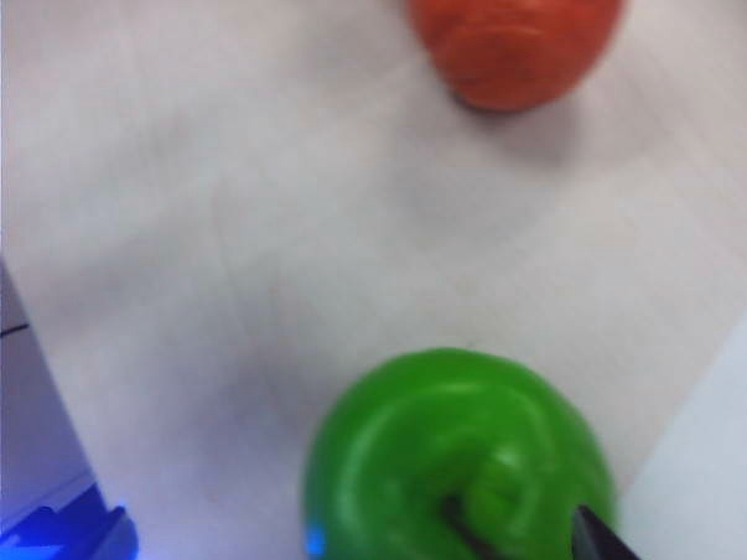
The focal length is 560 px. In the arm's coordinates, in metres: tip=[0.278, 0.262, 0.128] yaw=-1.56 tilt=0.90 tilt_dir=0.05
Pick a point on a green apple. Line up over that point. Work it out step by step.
Green apple: pixel (452, 463)
Going straight down, the gripper lands at: (372, 510)
Gap right in the image ≈ 0.017 m
Gap up in the image ≈ 0.010 m
Image right, in the arm's axes = (cos(yaw), sin(yaw)) = (cos(-1.56), sin(-1.56)) = (0.011, -1.000)
Image up, in the arm's axes = (-sin(yaw), cos(yaw)) = (1.000, 0.011)
Move = gap right * image right + gap up * image up = 0.017 * (0.011, -1.000) + 0.010 * (1.000, 0.011) = (0.010, -0.017) m
Target = tip + move = (0.278, 0.262) + (0.010, -0.017) = (0.288, 0.245) m
Length of the move = sqrt(0.010^2 + (-0.017)^2) = 0.01972 m
Lined up already (within 0.02 m)? 0.01972 < 0.02, so yes
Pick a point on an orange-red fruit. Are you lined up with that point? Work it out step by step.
Orange-red fruit: pixel (508, 53)
Going straight down, the gripper lands at: (372, 510)
Gap right in the image ≈ 0.036 m
Gap up in the image ≈ 0.135 m
Image right, in the arm's axes = (cos(yaw), sin(yaw)) = (cos(-1.56), sin(-1.56)) = (0.011, -1.000)
Image up, in the arm's axes = (-sin(yaw), cos(yaw)) = (1.000, 0.011)
Move = gap right * image right + gap up * image up = 0.036 * (0.011, -1.000) + 0.135 * (1.000, 0.011) = (0.135, -0.035) m
Target = tip + move = (0.278, 0.262) + (0.135, -0.035) = (0.413, 0.227) m
Length of the move = sqrt(0.135^2 + (-0.035)^2) = 0.139 m
Lined up (within 0.02 m)? 0.139 >= 0.02, so no
